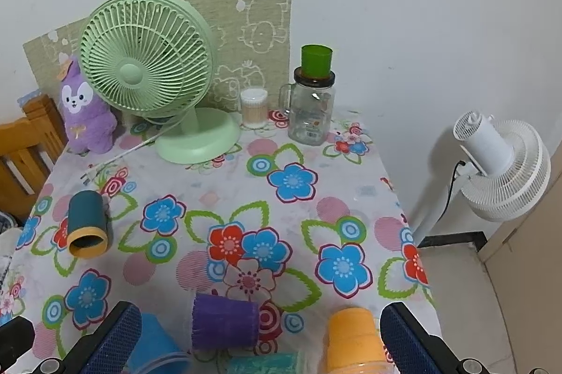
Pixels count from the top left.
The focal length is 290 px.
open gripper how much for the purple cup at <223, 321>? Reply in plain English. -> 7.1cm or so.
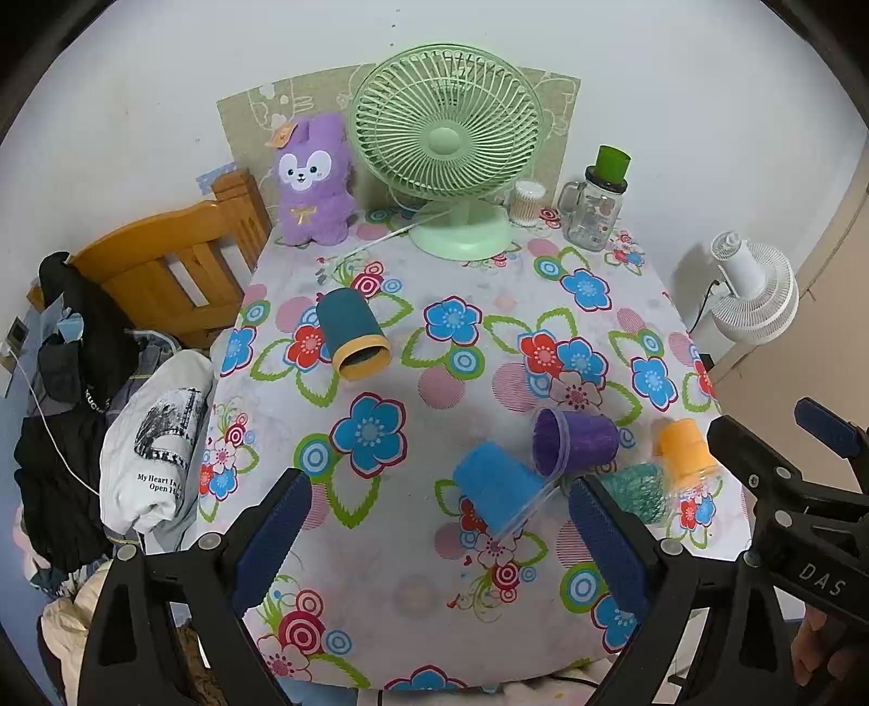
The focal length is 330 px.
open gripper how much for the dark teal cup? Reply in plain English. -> 6.4cm or so.
